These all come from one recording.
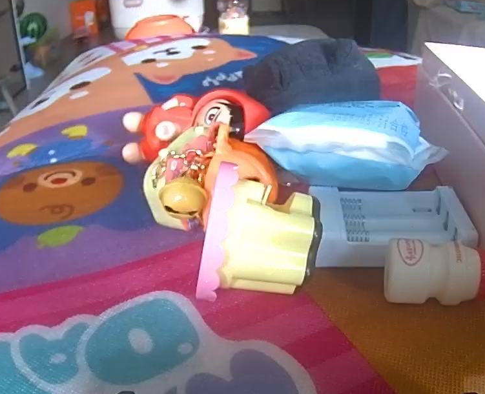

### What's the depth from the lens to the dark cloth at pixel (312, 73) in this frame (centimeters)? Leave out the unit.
30.0

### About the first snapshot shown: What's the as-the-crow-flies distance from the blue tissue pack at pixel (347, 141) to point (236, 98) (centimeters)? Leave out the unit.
9.1

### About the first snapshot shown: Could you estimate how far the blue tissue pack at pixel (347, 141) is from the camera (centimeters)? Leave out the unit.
20.3

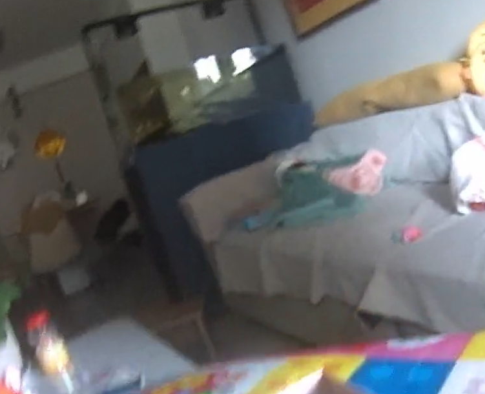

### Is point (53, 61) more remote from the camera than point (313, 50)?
Yep.

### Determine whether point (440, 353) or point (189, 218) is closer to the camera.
point (440, 353)

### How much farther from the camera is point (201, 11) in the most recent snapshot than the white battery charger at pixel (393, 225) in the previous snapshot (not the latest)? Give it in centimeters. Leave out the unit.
232.4

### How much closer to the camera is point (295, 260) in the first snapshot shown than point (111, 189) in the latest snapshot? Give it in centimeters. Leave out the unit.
401.6

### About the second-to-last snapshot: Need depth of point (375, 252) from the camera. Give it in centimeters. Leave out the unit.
20.3

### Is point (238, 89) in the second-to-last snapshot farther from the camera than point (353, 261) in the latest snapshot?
Nope.

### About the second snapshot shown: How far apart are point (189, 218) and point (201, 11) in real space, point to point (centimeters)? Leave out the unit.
121.7

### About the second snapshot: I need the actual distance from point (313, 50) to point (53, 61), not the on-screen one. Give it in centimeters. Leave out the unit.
342.7

